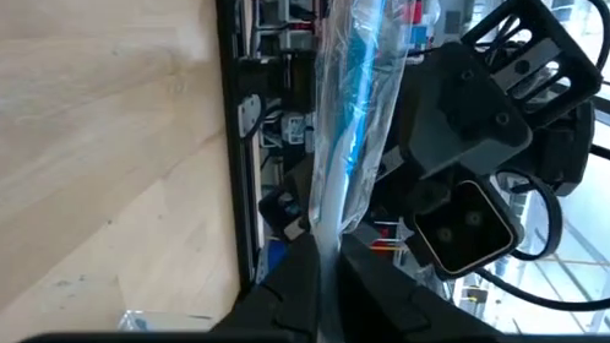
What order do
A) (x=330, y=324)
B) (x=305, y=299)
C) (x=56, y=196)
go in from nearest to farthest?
(x=305, y=299) → (x=330, y=324) → (x=56, y=196)

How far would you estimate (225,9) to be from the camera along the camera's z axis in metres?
0.53

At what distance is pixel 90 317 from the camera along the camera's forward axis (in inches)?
11.28

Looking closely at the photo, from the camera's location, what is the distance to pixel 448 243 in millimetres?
231

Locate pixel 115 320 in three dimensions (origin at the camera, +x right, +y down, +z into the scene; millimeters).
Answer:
(-160, 126, 321)

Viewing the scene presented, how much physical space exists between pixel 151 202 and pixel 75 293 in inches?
4.72

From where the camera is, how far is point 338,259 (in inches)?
3.64

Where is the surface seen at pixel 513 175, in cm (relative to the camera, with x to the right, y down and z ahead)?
(14.5, 0.3, 28.2)

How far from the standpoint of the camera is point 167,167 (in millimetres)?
405

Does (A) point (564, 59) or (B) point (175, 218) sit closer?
(A) point (564, 59)

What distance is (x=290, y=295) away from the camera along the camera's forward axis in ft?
0.22

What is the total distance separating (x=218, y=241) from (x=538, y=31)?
488 mm

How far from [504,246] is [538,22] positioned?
114mm

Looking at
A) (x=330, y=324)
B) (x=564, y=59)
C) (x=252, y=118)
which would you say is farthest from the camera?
(x=252, y=118)

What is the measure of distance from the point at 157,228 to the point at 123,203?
6.7cm

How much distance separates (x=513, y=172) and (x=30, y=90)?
1.014 feet

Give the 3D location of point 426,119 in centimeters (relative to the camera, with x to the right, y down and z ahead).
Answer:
(5.2, -2.2, 17.3)

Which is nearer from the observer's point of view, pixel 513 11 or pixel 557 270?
pixel 513 11

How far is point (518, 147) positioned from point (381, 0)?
0.361ft

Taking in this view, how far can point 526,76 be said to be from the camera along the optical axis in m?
0.19

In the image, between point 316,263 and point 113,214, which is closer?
point 316,263

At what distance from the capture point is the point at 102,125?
29.6 cm

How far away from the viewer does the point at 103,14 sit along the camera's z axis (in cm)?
29.2
